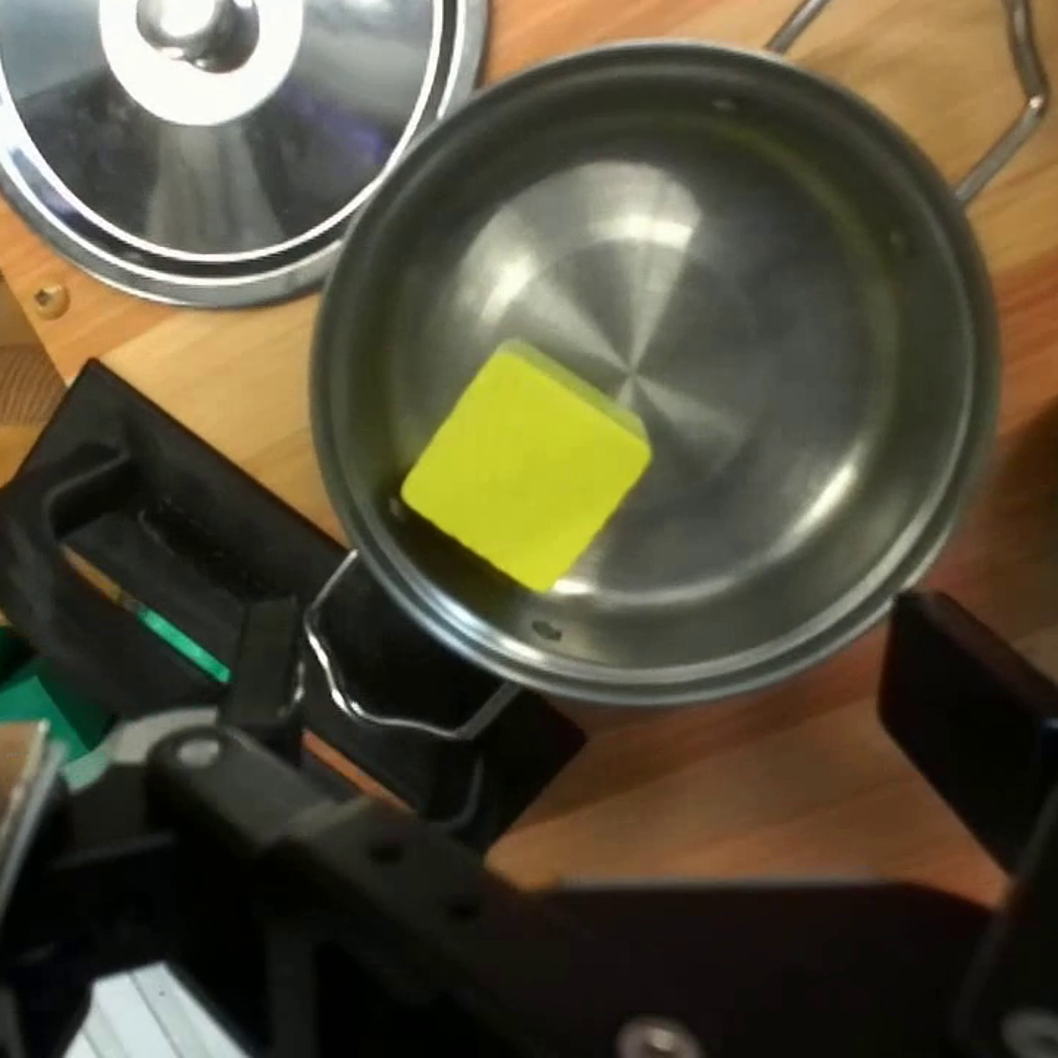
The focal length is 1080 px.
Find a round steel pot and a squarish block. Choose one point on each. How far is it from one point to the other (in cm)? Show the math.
Round steel pot: pixel (782, 366), depth ≈ 20.1 cm
Squarish block: pixel (529, 470), depth ≈ 19.0 cm
Difference across the image ≈ 5.2 cm
Depth difference = 20.1 − 19.0 = 1.1 cm
Straight-line distance = √(difference across the image² + depth difference²) = √(5.2² + 1.1²) = 5.3 cm
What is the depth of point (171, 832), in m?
0.106
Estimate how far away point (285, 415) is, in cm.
21.8
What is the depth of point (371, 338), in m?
0.196
